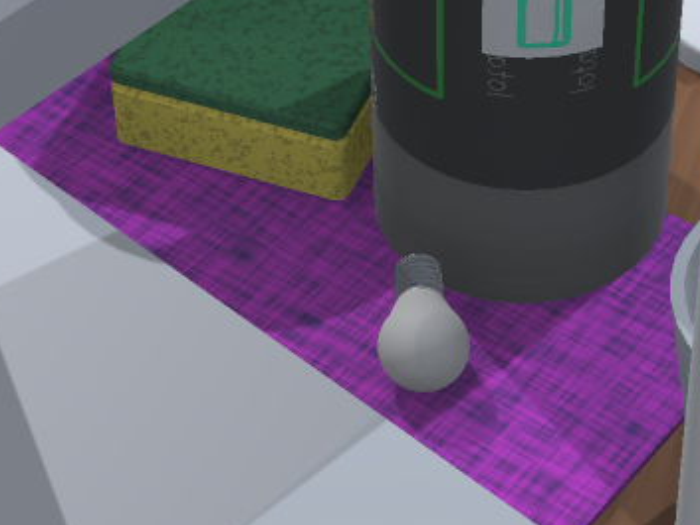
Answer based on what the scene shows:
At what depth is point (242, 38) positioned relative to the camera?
70.5cm

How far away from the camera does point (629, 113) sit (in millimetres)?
640

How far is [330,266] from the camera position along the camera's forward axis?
68.6cm

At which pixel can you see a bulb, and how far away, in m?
(423, 329), 0.641 m

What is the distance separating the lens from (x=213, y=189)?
27.82 inches

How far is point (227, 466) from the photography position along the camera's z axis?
2.048 feet

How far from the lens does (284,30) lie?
707 mm

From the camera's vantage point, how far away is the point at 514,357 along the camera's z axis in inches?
26.09

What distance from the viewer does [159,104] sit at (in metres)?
0.700
